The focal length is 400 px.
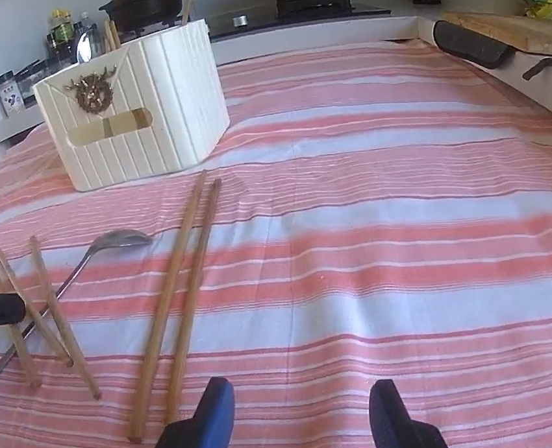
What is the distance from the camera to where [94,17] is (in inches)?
46.33

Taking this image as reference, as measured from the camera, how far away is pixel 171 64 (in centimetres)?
30.8

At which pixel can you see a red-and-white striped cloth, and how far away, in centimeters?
[436, 255], 19.7 centimeters

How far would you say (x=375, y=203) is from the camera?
24.7 centimetres

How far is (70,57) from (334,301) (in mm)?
1264

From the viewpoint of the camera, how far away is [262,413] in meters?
0.14

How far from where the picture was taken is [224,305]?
201 millimetres

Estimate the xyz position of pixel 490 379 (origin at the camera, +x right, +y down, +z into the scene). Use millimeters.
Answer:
(85, 59, 132)

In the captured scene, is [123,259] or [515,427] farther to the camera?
[123,259]

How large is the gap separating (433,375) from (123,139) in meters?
0.32

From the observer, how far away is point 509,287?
16.9 centimetres

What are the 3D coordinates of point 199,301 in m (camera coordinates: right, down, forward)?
(-0.041, 0.041, 0.206)

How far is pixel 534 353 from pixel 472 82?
1.375ft

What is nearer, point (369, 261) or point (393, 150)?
point (369, 261)

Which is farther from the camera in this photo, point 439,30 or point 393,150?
point 439,30

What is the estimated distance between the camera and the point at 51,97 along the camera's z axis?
0.32 meters

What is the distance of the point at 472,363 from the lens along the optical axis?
0.14 metres

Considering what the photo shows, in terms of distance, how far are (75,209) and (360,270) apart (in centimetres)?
27.2
